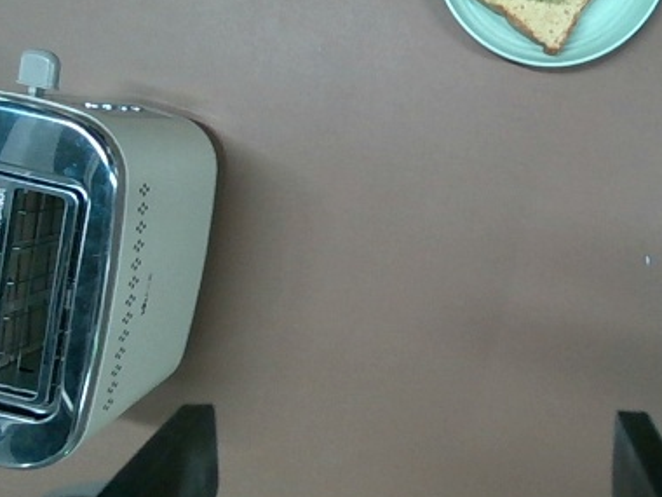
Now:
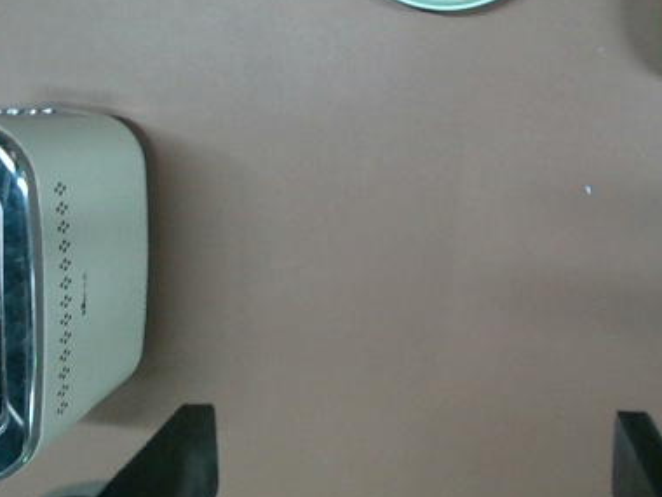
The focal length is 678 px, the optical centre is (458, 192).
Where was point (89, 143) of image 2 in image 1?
[173, 147]
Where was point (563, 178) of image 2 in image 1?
[624, 245]
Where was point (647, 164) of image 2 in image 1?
out of view
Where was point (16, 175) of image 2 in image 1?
[109, 171]
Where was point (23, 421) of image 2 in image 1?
[73, 413]
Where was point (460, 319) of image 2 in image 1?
[501, 370]
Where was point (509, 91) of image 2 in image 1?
[583, 152]
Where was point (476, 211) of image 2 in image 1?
[533, 266]
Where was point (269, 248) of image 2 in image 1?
[323, 271]
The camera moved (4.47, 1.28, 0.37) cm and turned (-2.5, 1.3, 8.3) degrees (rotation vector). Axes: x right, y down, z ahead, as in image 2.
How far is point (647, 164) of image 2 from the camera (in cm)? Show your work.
Same point in image 1: out of view, so can't triangulate
Estimated depth ≈ 60.1 cm
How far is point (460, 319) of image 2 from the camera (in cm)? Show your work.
Same point in image 1: (501, 370)
Lens distortion: small
Corrected for the turn = (501, 370) rotated by (2.5, -1.3, -8.3) degrees = (508, 332)
Parallax in x = 508 − 460 = 48 px
Pixels from centre = 508 − 458 = 50 px
Depth = (focal length × move right − pixels from centre × move ahead) ÷ parallax = (678 × 4.47 − 50 × 0.37) ÷ 48 = (3030.66 − 18.5) ÷ 48 = 3012.16 ÷ 48 = 62.8 cm
